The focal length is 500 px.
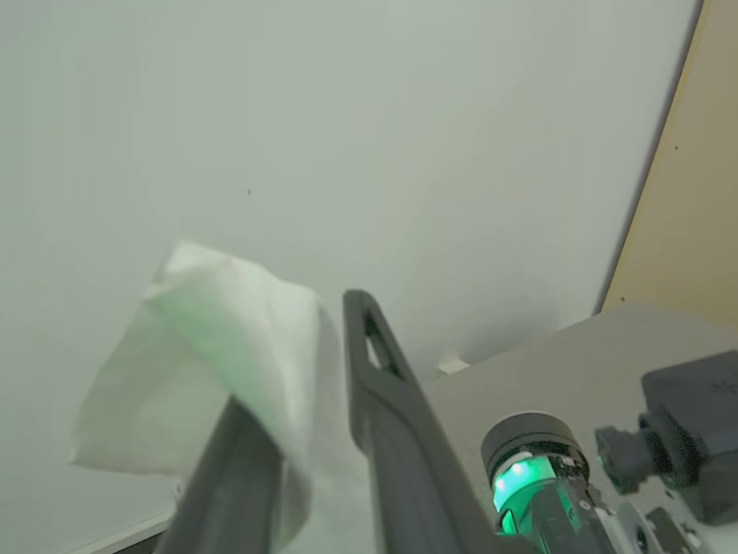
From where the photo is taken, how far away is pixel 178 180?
23.94 inches

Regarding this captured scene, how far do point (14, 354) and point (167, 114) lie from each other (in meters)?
0.338

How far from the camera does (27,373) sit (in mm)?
553

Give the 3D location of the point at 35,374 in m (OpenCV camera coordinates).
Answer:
(-0.405, 0.119, 0.559)

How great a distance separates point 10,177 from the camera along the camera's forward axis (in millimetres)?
476

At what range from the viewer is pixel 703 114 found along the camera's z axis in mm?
1264

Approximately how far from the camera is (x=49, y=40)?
0.461 meters

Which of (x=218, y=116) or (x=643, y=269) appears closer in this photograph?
(x=218, y=116)

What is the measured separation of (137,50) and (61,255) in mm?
250

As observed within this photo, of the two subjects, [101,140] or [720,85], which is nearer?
[101,140]

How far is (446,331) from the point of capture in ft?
3.821

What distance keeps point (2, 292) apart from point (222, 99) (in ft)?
1.139

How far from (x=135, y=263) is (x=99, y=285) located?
0.052m

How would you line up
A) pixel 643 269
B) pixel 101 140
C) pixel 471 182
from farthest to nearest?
pixel 643 269, pixel 471 182, pixel 101 140

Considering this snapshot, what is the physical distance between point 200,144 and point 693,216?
1243mm

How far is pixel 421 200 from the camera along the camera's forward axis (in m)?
0.954

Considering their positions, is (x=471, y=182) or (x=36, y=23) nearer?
(x=36, y=23)

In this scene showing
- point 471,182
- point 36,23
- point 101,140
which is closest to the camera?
point 36,23

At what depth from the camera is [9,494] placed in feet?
1.922

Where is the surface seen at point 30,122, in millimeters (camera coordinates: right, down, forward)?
(-352, -161, 473)

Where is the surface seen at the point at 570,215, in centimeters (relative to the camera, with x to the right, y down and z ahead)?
(54.0, -16.9, 140.3)

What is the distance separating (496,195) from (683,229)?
57.1 centimetres

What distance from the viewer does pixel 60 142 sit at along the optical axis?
1.638 ft
